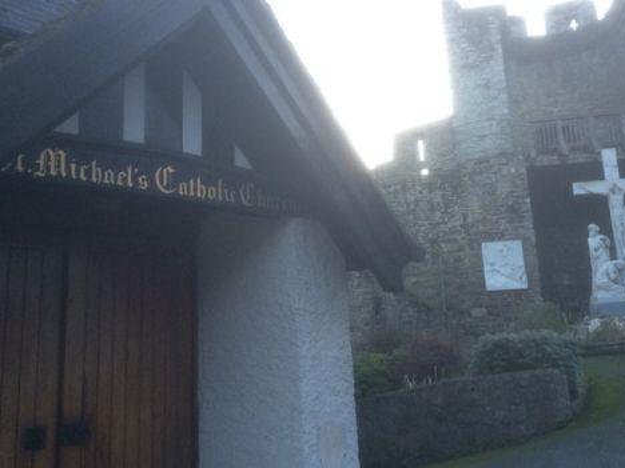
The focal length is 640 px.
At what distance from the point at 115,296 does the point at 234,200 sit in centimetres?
88

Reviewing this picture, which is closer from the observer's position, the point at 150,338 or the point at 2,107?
the point at 2,107

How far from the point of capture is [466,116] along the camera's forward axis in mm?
22199

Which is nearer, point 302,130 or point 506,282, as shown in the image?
point 302,130

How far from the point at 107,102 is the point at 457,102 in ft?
67.8

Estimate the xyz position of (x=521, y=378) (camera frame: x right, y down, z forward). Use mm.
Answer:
(2377, 1641, 7235)

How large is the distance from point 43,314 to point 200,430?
46.7 inches

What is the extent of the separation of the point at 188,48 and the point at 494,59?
20.8 m

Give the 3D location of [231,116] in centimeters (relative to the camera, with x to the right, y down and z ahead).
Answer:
(-45, -66, 363)

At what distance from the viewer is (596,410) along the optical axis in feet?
24.1

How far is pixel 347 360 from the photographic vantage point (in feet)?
13.1

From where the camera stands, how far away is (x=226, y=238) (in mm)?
4019

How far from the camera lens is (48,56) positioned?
2595 mm

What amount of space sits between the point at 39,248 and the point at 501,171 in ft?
63.6

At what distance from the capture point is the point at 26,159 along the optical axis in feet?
8.85

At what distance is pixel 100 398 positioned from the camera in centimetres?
353

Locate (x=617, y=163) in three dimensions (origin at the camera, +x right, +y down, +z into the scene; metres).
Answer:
(9.23, -2.14, 19.11)

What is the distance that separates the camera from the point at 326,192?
371 centimetres

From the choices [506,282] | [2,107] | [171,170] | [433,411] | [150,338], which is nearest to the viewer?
[2,107]

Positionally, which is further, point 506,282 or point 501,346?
point 506,282

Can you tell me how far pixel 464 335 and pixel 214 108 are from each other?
58.8 feet

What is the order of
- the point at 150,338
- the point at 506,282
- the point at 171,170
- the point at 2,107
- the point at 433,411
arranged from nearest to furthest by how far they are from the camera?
the point at 2,107 → the point at 171,170 → the point at 150,338 → the point at 433,411 → the point at 506,282

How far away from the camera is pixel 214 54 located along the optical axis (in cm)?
343
